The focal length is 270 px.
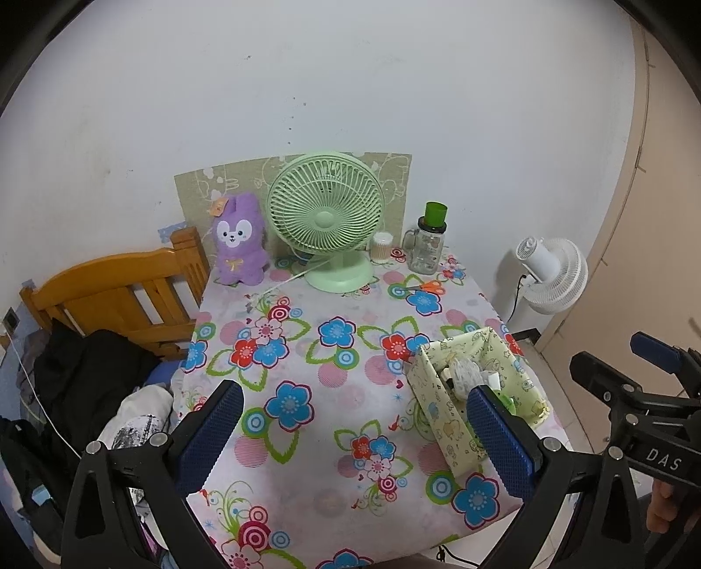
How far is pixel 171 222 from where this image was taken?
57.5 centimetres

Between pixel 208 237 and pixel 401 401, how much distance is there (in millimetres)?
624

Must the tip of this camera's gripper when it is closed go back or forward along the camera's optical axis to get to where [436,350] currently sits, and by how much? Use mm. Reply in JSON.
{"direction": "forward", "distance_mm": 286}

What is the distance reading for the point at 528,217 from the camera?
0.801 metres

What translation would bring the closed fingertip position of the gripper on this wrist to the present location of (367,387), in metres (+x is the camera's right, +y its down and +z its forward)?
(0.025, 0.110, 0.329)

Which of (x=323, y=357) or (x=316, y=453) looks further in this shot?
(x=323, y=357)

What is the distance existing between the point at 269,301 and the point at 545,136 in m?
0.980

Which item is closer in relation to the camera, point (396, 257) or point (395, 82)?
point (395, 82)

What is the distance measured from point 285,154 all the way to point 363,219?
27.7cm

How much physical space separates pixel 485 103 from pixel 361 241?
53.3 centimetres

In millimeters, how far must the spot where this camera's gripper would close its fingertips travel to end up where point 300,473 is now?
315

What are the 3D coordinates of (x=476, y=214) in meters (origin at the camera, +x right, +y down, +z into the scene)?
(0.392, -0.292, 0.761)

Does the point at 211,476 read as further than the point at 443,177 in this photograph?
No

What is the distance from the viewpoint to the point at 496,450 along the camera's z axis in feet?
0.255

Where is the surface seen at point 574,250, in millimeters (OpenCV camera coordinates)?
(756, -190, 676)

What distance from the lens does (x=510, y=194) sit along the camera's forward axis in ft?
2.373

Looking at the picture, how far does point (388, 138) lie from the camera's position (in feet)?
1.841

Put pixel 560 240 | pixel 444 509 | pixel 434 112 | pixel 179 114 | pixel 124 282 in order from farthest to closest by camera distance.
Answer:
pixel 560 240 → pixel 124 282 → pixel 434 112 → pixel 179 114 → pixel 444 509

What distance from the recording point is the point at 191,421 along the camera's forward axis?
0.076 m

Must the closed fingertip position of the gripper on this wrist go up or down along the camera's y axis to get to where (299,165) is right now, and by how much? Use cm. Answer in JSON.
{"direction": "up", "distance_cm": 26.6}

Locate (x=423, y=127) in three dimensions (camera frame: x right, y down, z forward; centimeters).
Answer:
(17.4, -44.6, 54.8)

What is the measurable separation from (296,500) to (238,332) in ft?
1.177

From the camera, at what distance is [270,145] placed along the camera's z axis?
51.8 cm

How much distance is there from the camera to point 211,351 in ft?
1.631

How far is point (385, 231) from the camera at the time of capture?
2.467ft

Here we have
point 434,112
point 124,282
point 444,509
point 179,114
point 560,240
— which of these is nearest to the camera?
point 444,509

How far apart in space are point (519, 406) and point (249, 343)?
0.521m
